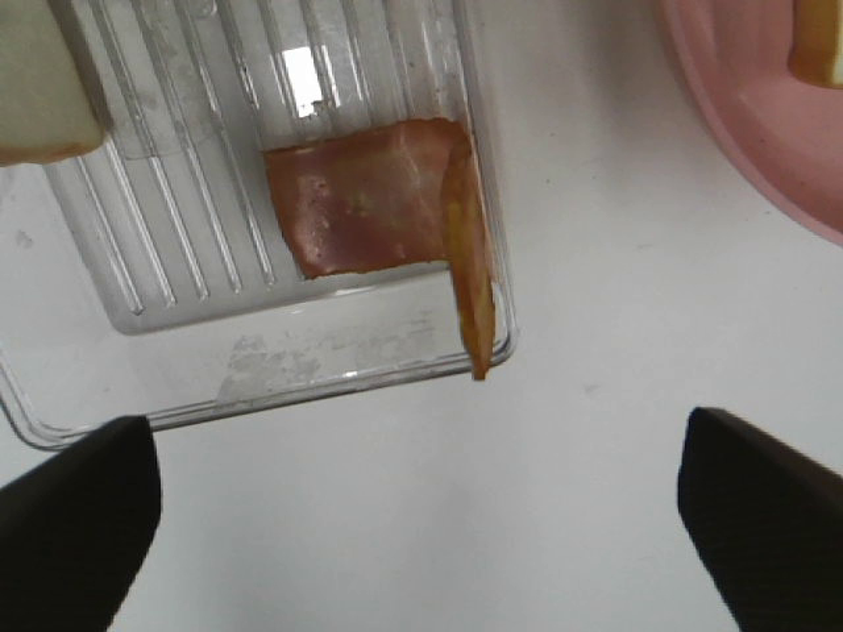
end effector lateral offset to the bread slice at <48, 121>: left 9.1cm
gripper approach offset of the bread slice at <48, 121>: 6.7cm
